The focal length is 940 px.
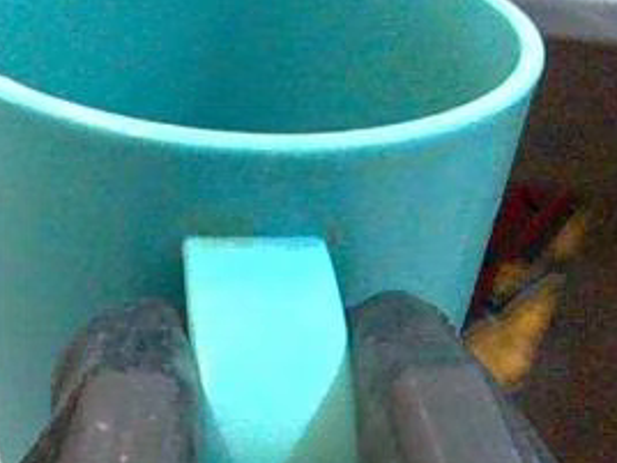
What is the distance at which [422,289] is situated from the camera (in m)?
0.110

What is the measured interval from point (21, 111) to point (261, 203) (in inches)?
1.00

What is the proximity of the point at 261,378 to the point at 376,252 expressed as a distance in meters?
0.024

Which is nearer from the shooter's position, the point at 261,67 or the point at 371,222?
the point at 371,222

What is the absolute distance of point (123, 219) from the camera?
93 mm

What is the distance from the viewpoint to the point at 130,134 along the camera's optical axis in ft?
0.286

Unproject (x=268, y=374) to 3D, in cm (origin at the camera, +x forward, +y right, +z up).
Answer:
(8.2, -0.4, -1.3)

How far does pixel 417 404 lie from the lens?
0.239ft

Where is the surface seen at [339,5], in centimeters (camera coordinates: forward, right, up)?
(15.2, 0.5, 3.6)

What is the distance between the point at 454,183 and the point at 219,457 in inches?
1.64

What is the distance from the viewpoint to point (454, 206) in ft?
0.343

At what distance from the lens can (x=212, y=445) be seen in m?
0.077

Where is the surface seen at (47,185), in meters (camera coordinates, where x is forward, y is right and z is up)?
(0.094, -0.027, 0.005)

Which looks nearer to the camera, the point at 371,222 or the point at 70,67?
the point at 371,222

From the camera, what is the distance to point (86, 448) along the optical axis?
0.065m

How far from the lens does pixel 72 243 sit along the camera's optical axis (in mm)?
97

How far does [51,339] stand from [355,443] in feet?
0.145

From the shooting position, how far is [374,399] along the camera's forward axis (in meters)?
0.077

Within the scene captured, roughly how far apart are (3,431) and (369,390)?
0.069 m
